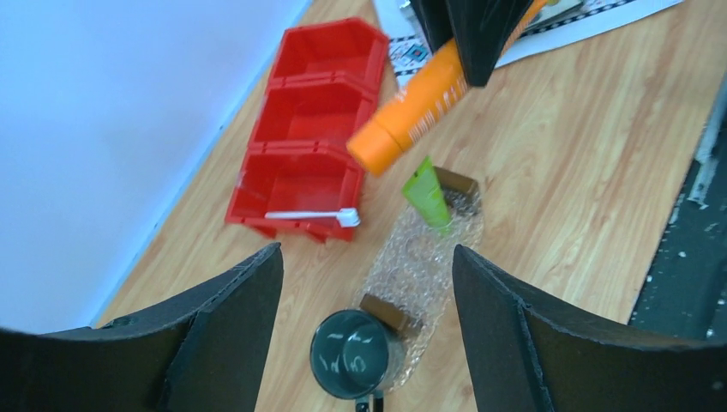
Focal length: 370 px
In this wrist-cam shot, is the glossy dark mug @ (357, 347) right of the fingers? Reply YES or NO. NO
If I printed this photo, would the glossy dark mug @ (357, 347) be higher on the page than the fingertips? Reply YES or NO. NO
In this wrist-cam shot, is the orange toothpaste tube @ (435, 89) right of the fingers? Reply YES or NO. YES
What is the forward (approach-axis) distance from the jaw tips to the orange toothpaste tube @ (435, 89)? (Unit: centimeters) 10.6 centimeters
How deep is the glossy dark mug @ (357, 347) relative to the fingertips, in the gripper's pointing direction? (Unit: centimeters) 7.9 centimeters
